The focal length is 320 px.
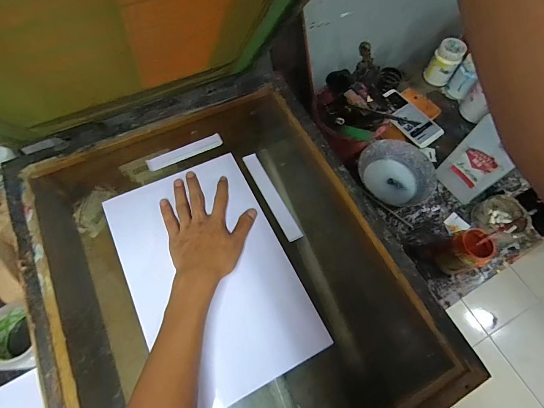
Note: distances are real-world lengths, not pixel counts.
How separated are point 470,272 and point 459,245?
0.10 m

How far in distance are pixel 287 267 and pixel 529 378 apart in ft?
4.76

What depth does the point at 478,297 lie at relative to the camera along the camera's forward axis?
139.1 cm

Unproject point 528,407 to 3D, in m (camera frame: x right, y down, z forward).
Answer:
(0.956, 0.759, 1.208)

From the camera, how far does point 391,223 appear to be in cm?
66.3

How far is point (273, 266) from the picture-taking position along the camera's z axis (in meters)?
0.46

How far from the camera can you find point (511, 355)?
1.34 metres

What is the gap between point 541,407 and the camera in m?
1.19

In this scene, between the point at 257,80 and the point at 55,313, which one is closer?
the point at 55,313

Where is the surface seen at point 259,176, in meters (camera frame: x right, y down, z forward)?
(-0.021, -0.045, 0.522)

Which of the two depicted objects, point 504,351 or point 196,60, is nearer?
point 196,60

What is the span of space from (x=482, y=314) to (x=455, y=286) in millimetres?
1034

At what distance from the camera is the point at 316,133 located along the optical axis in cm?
56.6

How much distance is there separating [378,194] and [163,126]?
1.486ft

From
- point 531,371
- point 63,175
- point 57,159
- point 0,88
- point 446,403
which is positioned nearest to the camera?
point 0,88

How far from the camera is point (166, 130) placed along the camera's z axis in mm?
572

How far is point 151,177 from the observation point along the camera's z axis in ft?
2.00

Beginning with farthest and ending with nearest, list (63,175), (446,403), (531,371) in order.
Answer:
(531,371) > (63,175) > (446,403)

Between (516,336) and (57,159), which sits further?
(516,336)

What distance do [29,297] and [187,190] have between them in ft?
0.82

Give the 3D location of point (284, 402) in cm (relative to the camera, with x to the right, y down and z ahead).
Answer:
(1.8, 28.6, 46.7)

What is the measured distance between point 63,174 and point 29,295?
0.24 meters

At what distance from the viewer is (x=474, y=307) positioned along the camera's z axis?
1407mm
